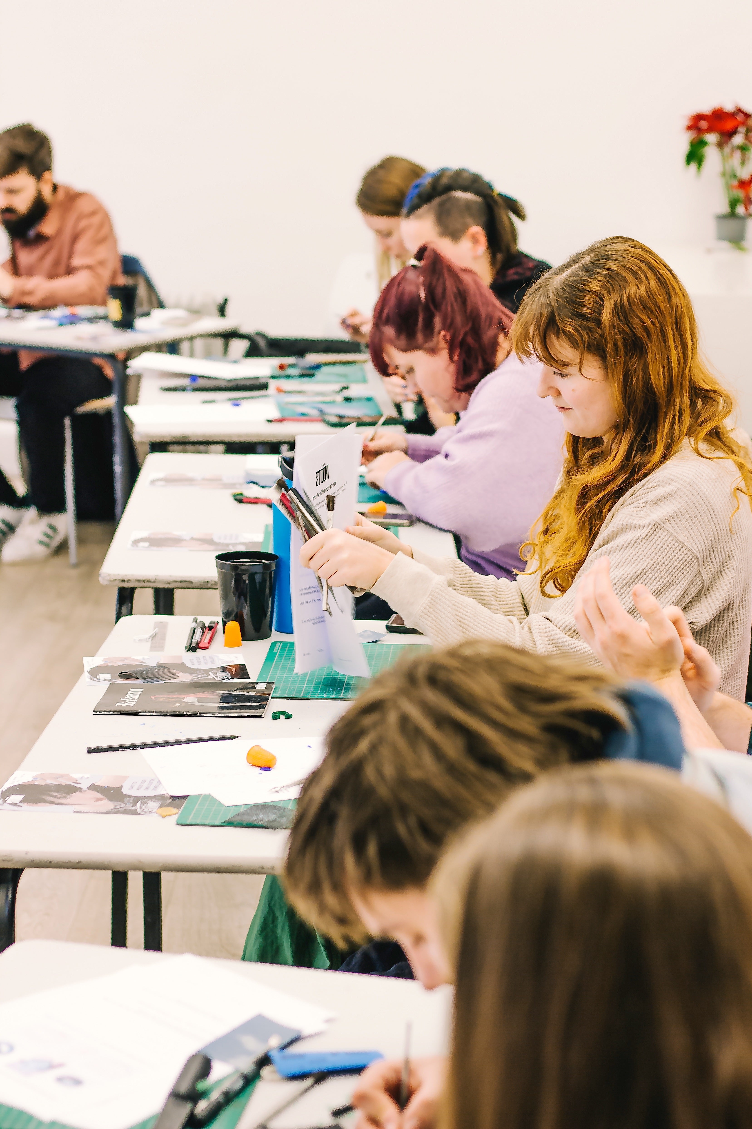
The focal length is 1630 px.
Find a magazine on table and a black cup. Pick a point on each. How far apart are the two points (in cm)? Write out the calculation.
Magazine on table: at (186, 699), depth: about 193.9 cm
Black cup: at (247, 592), depth: about 211.1 cm
Difference across the image: about 13.8 cm
Depth difference = 211.1 - 193.9 = 17.2 cm
Distance = sqrt(difference across the image^2 + depth difference^2) = sqrt(13.8^2 + 17.2^2) = 22.1 cm
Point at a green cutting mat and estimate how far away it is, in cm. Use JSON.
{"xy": [324, 674], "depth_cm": 203.8}
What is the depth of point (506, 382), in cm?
254.8
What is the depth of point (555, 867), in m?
1.053
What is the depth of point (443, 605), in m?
2.005
